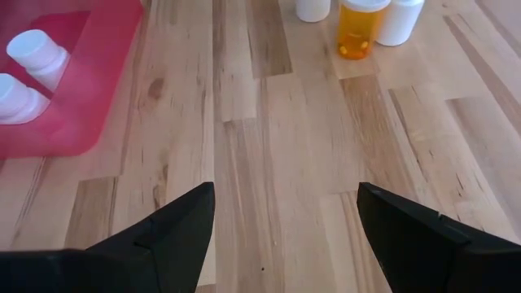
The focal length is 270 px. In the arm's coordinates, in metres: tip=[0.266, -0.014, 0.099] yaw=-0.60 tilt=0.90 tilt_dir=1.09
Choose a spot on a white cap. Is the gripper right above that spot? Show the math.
White cap: pixel (33, 49)
Spot straight below the gripper: (298, 242)
Error right in the picture: about -0.223 m
Error up in the picture: about 0.155 m
Picture right, in the arm's axes = (cos(yaw), sin(yaw)) = (cos(-0.60), sin(-0.60)) = (0.825, -0.565)
Picture up, in the arm's axes = (-sin(yaw), cos(yaw)) = (0.565, 0.825)
Move = error right * picture right + error up * picture up = -0.223 * (0.825, -0.565) + 0.155 * (0.565, 0.825) = (-0.096, 0.254) m
Goal = tip + move = (0.266, -0.014) + (-0.096, 0.254) = (0.170, 0.240) m
Length of the move = sqrt((-0.096)^2 + 0.254^2) = 0.272 m
Lined up (within 0.02 m)? 0.272 >= 0.02, so no
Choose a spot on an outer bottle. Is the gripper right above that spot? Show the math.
Outer bottle: pixel (396, 35)
Spot straight below the gripper: (298, 242)
Error right in the picture: about 0.115 m
Error up in the picture: about 0.199 m
Picture right, in the arm's axes = (cos(yaw), sin(yaw)) = (cos(-0.60), sin(-0.60)) = (0.825, -0.565)
Picture up, in the arm's axes = (-sin(yaw), cos(yaw)) = (0.565, 0.825)
Move = error right * picture right + error up * picture up = 0.115 * (0.825, -0.565) + 0.199 * (0.565, 0.825) = (0.207, 0.099) m
Goal = tip + move = (0.266, -0.014) + (0.207, 0.099) = (0.473, 0.085) m
Length of the move = sqrt(0.207^2 + 0.099^2) = 0.229 m
Lined up (within 0.02 m)? 0.229 >= 0.02, so no
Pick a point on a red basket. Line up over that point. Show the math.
Red basket: pixel (91, 25)
Spot straight below the gripper: (298, 242)
Error right in the picture: about -0.185 m
Error up in the picture: about 0.190 m
Picture right, in the arm's axes = (cos(yaw), sin(yaw)) = (cos(-0.60), sin(-0.60)) = (0.825, -0.565)
Picture up, in the arm's axes = (-sin(yaw), cos(yaw)) = (0.565, 0.825)
Move = error right * picture right + error up * picture up = -0.185 * (0.825, -0.565) + 0.190 * (0.565, 0.825) = (-0.045, 0.261) m
Goal = tip + move = (0.266, -0.014) + (-0.045, 0.261) = (0.221, 0.247) m
Length of the move = sqrt((-0.045)^2 + 0.261^2) = 0.265 m
Lined up before moving (within 0.02 m)? 0.265 >= 0.02, so no
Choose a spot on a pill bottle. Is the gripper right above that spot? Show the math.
Pill bottle: pixel (362, 12)
Spot straight below the gripper: (298, 242)
Error right in the picture: about 0.072 m
Error up in the picture: about 0.186 m
Picture right, in the arm's axes = (cos(yaw), sin(yaw)) = (cos(-0.60), sin(-0.60)) = (0.825, -0.565)
Picture up, in the arm's axes = (-sin(yaw), cos(yaw)) = (0.565, 0.825)
Move = error right * picture right + error up * picture up = 0.072 * (0.825, -0.565) + 0.186 * (0.565, 0.825) = (0.164, 0.113) m
Goal = tip + move = (0.266, -0.014) + (0.164, 0.113) = (0.430, 0.099) m
Length of the move = sqrt(0.164^2 + 0.113^2) = 0.199 m
Lined up (within 0.02 m)? 0.199 >= 0.02, so no
